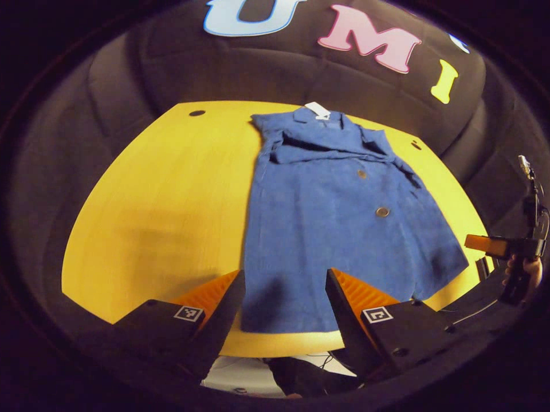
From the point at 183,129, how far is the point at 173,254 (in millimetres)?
409

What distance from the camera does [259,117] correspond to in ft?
1.454

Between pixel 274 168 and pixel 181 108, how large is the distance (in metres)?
0.520

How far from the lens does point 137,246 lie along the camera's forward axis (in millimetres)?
213

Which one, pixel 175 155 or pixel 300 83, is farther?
pixel 300 83

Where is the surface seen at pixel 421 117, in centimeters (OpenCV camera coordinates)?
(65.2, -46.8, 52.7)

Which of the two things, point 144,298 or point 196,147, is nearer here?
point 144,298

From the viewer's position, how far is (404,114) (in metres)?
0.543

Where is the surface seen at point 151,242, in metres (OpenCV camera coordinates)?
(-0.184, 0.059, 0.222)

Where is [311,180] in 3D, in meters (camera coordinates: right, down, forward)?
(0.067, -0.054, 0.330)

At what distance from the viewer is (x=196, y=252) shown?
0.225m

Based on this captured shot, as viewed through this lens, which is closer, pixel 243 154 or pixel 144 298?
pixel 144 298

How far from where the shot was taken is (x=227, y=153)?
364 mm

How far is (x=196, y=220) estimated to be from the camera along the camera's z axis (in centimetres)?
25.6

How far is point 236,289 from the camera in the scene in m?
0.129

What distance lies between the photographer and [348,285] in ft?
0.367

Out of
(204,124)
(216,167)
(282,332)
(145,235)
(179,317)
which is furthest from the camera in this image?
(204,124)

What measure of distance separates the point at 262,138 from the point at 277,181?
0.543 feet

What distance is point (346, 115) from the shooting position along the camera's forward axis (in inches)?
24.26

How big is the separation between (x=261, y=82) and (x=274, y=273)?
0.662 meters

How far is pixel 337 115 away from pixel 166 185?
547mm

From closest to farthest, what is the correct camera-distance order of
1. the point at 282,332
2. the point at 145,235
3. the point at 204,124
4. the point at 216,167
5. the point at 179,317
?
1. the point at 179,317
2. the point at 282,332
3. the point at 145,235
4. the point at 216,167
5. the point at 204,124

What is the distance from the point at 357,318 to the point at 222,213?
0.238 metres
